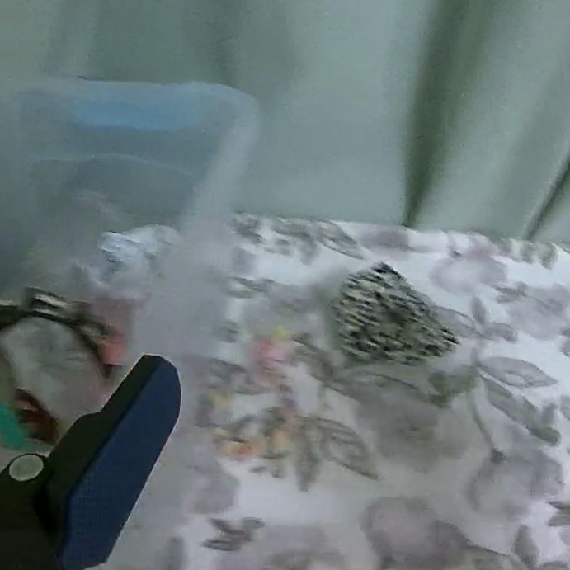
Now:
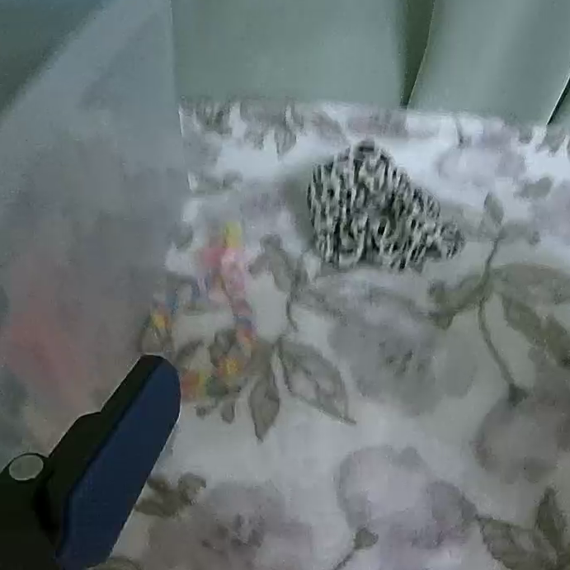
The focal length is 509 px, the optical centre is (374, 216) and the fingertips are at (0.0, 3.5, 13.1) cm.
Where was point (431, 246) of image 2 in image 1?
[431, 345]
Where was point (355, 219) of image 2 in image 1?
[373, 324]
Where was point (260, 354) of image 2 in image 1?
[301, 427]
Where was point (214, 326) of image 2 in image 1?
[262, 405]
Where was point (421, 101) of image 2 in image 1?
[420, 222]
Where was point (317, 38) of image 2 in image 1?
[338, 168]
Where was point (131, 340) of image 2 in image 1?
[193, 414]
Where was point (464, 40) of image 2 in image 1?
[462, 168]
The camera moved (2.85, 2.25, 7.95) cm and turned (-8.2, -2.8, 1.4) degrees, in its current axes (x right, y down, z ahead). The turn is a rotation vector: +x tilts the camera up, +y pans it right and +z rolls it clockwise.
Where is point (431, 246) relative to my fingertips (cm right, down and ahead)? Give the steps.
In image 1: (431, 345)
Lens distortion: too large to triangulate
Depth by eye ≈ 29.3 cm
Right of the camera = (x - centre x) · depth / focal length = (431 - 374) · 29.3 / 509 = 3.3 cm
Down from the camera = (y - centre y) · depth / focal length = (246 - 216) · 29.3 / 509 = 1.7 cm
Offset = (right, down, depth) - fingertips = (3.3, 1.7, 29.3) - (0.0, 3.5, 13.1) = (3.3, -1.8, 16.2) cm
Between the fingers? no
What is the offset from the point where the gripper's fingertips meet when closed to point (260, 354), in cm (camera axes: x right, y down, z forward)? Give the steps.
In image 1: (301, 427)
Lens distortion: large, but it mostly cancels out here
With the camera's turn undone = (301, 427) rotated by (8.2, 2.8, -1.4) degrees = (333, 346)
Shift in x = 333 - 260 = 73 px
Pixels from centre = 333 - 374 = -41 px
Depth = (focal length · move right - pixels from centre · move ahead) / shift = (509 · 2.85 - (-41) · 7.95) / 73 = (1450.65 - (-325.95)) / 73 = 1776.6 / 73 = 24.3 cm
Right of the camera ≈ -5.7 cm
Down from the camera ≈ 6.9 cm
Offset = (right, down, depth) - fingertips = (-5.7, 6.9, 24.3) - (0.0, 3.5, 13.1) = (-5.7, 3.4, 11.2) cm
Between the fingers? no
